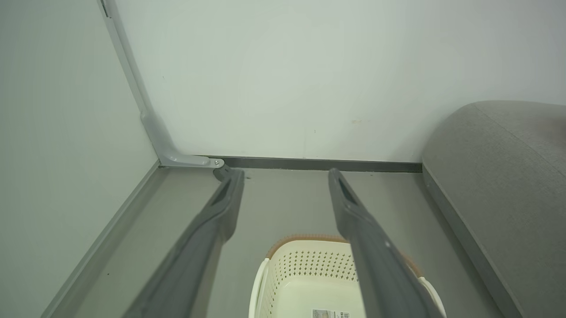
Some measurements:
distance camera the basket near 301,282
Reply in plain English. Roughly 0.535 metres.
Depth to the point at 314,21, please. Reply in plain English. 0.509 metres, roughly.
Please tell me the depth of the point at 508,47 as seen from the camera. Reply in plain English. About 0.530 metres from the camera.
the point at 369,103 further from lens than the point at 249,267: yes
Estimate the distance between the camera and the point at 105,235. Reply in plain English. Roughly 0.514 metres.
